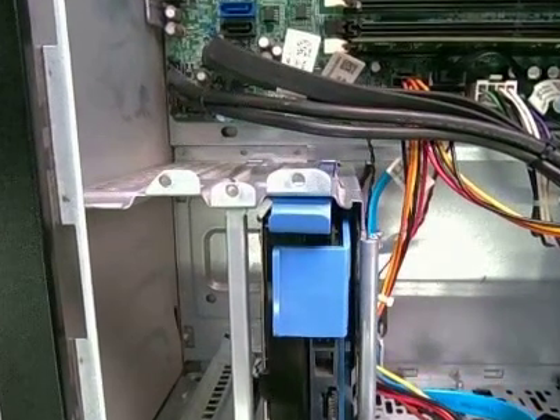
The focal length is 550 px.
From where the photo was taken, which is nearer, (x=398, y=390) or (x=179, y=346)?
(x=398, y=390)

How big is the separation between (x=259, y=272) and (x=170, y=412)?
0.461ft

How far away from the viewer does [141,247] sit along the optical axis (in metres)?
0.259

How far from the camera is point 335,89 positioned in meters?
0.209

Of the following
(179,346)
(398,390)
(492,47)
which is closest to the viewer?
(398,390)

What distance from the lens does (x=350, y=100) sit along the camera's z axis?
0.210 m

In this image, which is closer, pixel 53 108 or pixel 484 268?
pixel 53 108

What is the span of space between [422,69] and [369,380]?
0.162m

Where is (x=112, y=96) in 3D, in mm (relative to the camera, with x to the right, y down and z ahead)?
(-67, -45, 226)

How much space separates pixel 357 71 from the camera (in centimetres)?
22.0

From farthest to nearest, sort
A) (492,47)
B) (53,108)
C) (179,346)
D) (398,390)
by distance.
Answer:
(179,346), (492,47), (398,390), (53,108)

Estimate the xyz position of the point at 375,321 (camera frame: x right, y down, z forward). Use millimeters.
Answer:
(29, 34, 162)

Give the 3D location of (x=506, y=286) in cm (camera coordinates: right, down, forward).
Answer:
(12.8, 4.3, 30.1)

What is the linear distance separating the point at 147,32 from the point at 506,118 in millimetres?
167

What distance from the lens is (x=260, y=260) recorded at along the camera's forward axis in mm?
158

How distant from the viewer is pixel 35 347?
14.5cm

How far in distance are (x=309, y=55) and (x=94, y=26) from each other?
0.081 m

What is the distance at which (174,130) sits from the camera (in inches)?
11.70

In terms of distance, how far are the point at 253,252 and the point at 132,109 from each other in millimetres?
117

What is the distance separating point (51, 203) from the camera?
0.469ft

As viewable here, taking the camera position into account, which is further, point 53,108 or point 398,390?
point 398,390

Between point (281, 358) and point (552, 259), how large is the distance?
0.205m

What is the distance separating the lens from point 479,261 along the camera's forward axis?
300 mm
